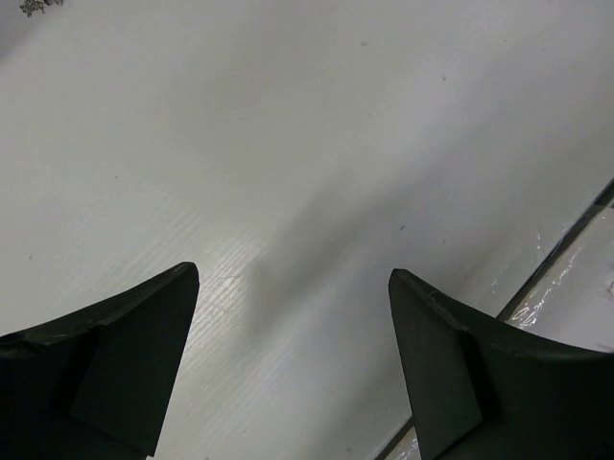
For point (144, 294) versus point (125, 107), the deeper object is point (125, 107).
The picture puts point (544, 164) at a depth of 26.4 cm.
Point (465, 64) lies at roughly 26.8 cm from the camera.
